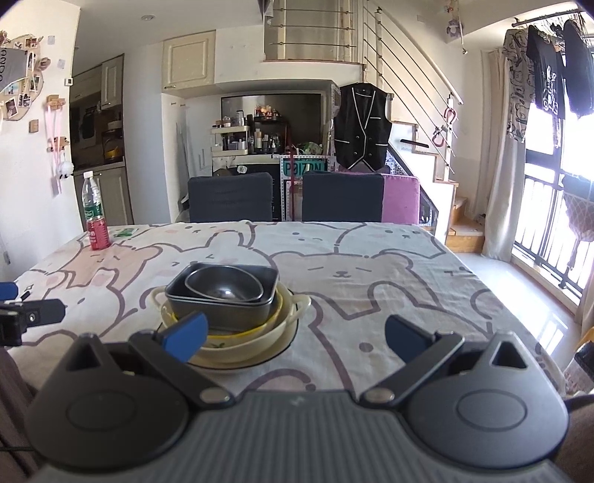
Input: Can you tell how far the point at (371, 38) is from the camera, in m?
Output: Looks like 1.734 metres.
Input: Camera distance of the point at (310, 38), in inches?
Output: Maybe 80.8 inches.
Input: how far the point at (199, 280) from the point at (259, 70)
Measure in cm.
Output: That's roughly 208.7 centimetres.
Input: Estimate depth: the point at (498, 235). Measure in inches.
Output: Looks like 89.5 inches.
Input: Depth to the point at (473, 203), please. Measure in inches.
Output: Around 107.7 inches.
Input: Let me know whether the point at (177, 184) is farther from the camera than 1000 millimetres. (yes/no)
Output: yes
